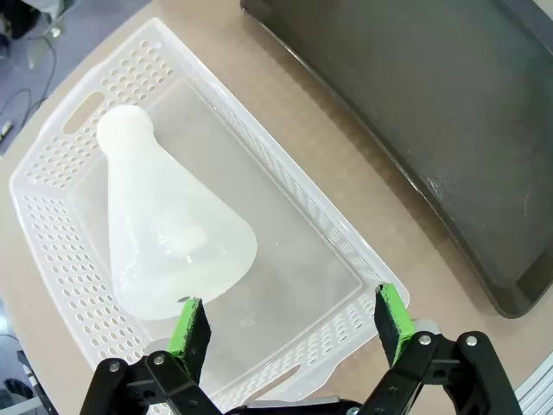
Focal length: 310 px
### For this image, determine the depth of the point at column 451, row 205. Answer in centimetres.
22.8 centimetres

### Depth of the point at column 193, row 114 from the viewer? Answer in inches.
10.8 inches

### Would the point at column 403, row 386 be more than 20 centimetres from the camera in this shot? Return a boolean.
false

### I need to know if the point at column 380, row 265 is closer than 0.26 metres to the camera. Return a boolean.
true

